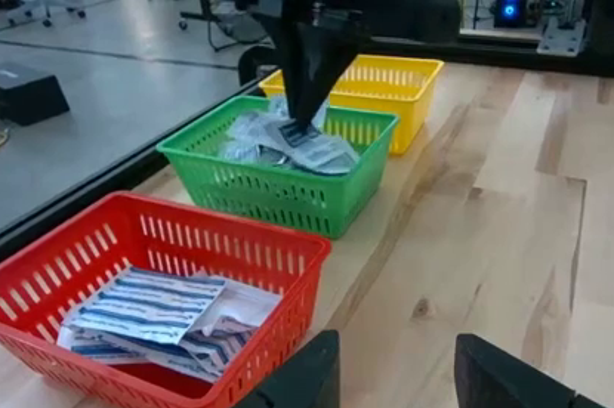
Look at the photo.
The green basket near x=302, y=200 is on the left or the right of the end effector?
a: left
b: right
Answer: a: left
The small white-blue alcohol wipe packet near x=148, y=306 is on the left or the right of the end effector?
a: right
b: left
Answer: b: left
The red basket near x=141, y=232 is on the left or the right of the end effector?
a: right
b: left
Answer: b: left
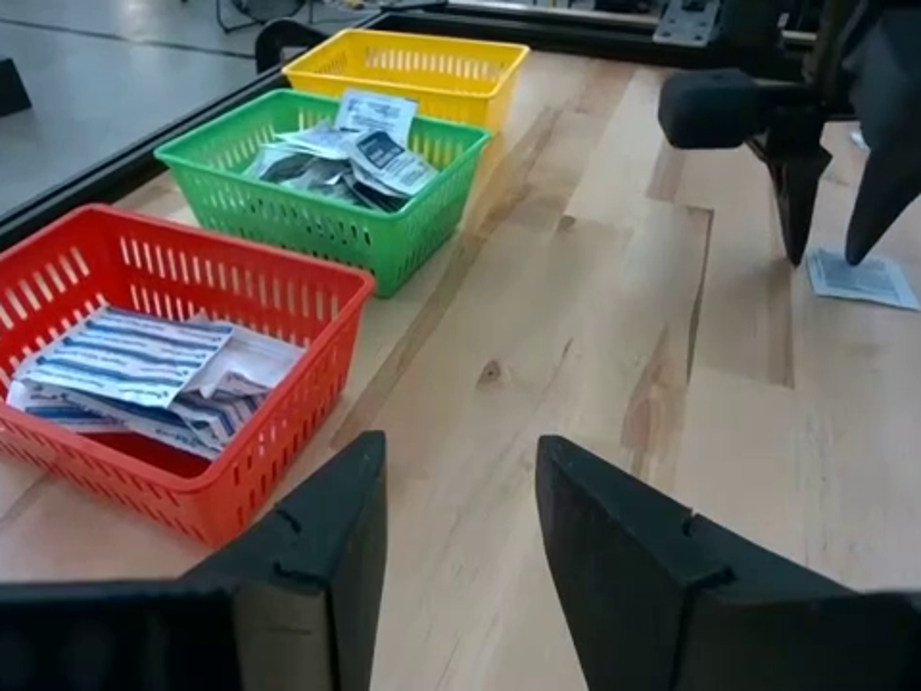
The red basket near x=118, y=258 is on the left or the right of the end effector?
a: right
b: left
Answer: b: left
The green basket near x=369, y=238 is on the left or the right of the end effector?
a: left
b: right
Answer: a: left
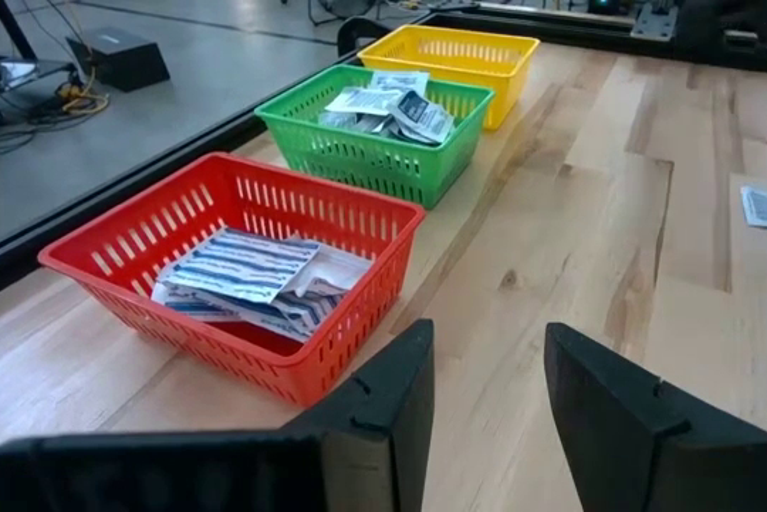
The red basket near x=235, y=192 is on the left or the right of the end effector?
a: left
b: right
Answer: a: left
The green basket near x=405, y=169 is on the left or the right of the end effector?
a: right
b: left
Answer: b: left
